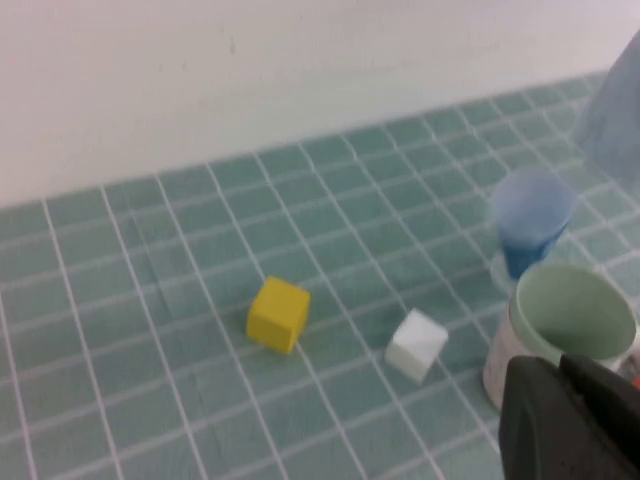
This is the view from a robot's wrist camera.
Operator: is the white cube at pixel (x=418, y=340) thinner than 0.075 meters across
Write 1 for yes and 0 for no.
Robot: 1
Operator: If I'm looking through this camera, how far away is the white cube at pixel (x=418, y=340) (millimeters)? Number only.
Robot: 451
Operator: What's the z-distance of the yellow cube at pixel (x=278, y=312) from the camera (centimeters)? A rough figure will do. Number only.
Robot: 44
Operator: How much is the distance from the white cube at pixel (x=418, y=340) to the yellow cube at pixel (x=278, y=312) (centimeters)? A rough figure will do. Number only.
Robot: 11
